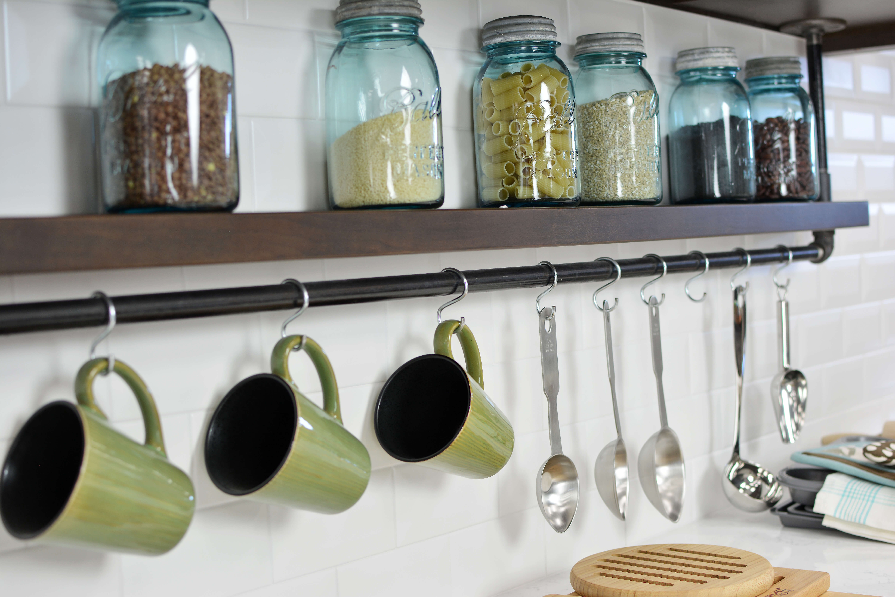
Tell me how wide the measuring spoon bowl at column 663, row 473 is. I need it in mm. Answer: 46
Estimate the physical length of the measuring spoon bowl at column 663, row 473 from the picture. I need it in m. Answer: 0.089
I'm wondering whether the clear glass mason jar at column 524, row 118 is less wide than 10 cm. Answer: yes
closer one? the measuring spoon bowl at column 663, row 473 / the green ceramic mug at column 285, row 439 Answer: green ceramic mug
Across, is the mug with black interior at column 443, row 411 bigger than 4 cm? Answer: yes
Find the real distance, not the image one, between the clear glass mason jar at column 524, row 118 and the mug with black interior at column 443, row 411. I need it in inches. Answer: 10.1
